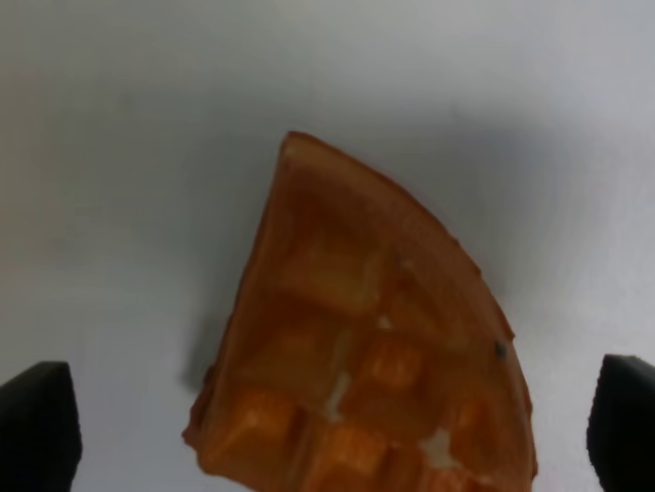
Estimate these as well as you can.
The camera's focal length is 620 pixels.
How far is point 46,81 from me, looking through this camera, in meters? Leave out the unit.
0.162

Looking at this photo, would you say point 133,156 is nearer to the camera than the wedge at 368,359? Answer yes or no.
No

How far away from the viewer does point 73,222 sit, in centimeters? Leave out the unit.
16.7

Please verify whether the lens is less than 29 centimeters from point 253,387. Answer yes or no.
Yes

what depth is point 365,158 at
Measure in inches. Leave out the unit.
6.2

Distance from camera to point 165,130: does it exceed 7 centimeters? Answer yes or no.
Yes

